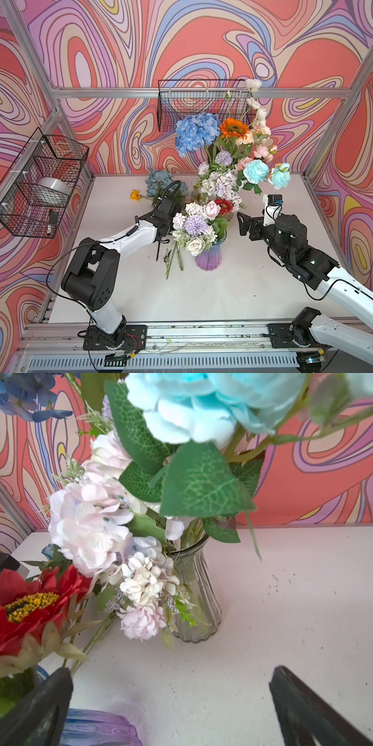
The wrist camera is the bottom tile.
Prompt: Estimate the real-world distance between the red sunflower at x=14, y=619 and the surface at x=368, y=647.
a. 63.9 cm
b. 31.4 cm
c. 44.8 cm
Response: c

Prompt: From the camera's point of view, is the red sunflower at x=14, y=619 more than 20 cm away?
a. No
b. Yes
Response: a

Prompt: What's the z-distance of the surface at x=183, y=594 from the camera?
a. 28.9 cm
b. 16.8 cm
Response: b

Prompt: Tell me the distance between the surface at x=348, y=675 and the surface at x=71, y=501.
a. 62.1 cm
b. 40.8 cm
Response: b

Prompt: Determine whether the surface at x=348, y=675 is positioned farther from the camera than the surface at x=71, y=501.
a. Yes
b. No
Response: a

